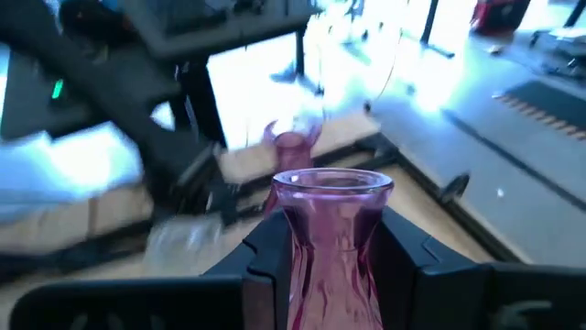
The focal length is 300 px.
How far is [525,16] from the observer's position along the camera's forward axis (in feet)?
10.702

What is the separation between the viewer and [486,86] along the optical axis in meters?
2.371

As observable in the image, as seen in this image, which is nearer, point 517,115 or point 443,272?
point 443,272

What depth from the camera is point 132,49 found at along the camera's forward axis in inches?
32.33

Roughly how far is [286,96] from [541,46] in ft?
8.289

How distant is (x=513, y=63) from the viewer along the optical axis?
2612 mm

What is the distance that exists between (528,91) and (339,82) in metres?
1.474

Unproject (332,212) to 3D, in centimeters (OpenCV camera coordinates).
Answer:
(1.0, 1.4, 8.6)

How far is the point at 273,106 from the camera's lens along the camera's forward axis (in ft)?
7.507

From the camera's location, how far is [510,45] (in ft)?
9.402

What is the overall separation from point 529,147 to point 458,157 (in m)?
0.471

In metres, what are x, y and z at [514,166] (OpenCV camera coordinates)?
(1.265, 0.010, 1.728)

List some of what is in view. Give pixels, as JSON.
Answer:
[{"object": "pink glass vase", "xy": [327, 240]}]

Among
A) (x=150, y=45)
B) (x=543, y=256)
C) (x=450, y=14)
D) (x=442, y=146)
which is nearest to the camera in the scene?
(x=150, y=45)

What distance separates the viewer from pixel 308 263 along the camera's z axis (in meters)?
0.089

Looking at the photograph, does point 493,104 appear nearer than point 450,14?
Yes

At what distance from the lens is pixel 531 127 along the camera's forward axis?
197.4 cm

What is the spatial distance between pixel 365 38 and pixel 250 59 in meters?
1.247
